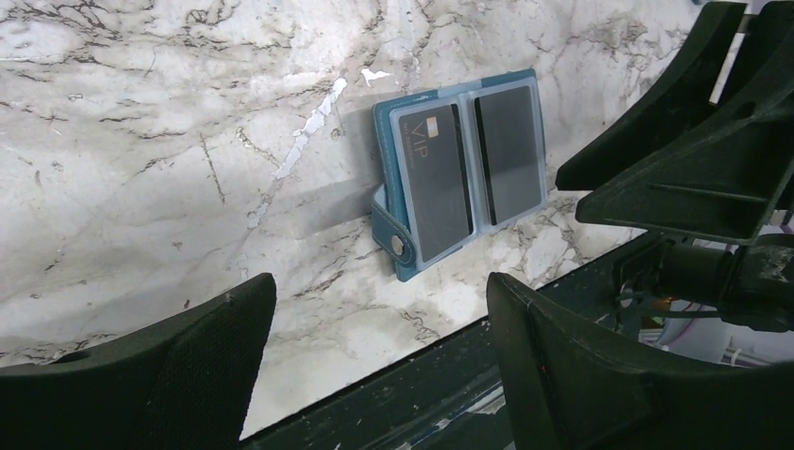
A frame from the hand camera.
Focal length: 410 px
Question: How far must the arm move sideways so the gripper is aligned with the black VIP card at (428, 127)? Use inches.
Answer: 0.9 right

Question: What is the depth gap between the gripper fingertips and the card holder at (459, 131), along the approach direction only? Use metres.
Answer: 0.126

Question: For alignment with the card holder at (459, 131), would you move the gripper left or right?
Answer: right

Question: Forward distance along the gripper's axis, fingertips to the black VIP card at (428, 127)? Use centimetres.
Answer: 11.2

